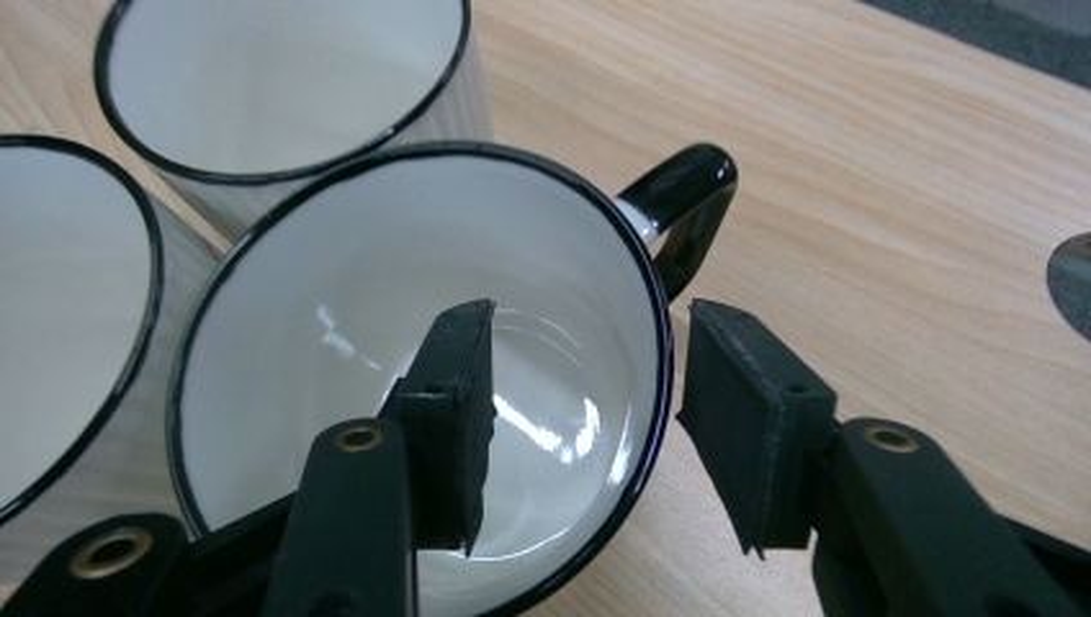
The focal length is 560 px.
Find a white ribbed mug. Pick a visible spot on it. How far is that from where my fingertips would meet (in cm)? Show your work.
Where the fingertips would meet: pixel (587, 340), depth ≈ 11.2 cm
White ribbed mug: pixel (258, 88), depth ≈ 16.1 cm
Ahead = object depth − fingertip depth = 16.1 − 11.2 = 4.9 cm
Right of the fingertips ≈ -9.2 cm
Down from the fingertips ≈ -7.0 cm
Straight-line distance = √(ahead² + right² + down²) = √(4.9² + (-9.2)² + (-7.0)²) = 12.6 cm
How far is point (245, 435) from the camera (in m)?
0.104
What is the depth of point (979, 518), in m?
0.054
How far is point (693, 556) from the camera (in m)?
0.167
